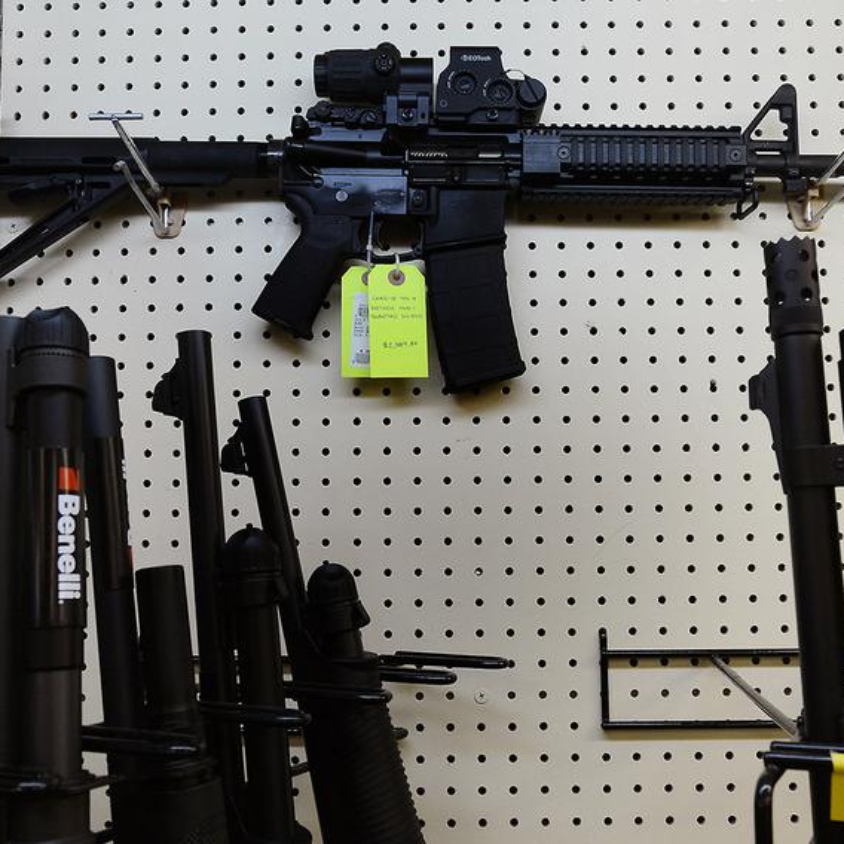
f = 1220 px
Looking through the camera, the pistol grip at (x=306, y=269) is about 101.1 centimeters away.
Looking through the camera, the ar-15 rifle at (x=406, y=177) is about 103.1 centimeters away.
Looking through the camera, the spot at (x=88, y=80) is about 107.7 centimeters away.
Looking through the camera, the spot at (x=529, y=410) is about 103.5 centimeters away.
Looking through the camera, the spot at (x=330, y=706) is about 82.7 centimeters away.
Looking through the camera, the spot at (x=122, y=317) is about 104.5 centimeters away.
